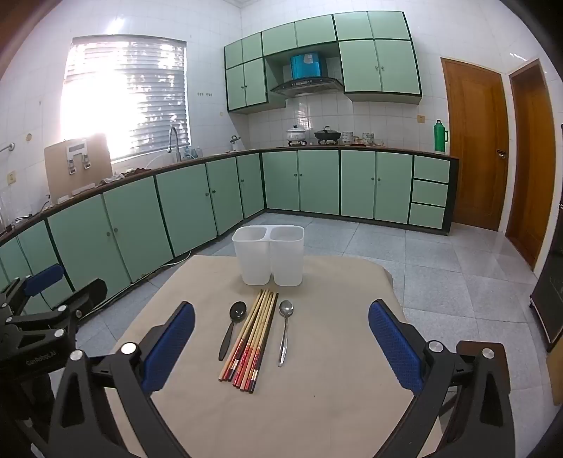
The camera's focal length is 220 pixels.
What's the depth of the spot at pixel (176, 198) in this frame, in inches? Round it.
60 in
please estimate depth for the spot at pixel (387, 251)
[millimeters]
1594 mm
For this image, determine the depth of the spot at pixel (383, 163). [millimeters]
1797 mm
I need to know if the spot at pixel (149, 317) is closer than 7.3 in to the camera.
no
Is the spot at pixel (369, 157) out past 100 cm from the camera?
yes
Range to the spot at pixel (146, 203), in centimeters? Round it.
131 cm
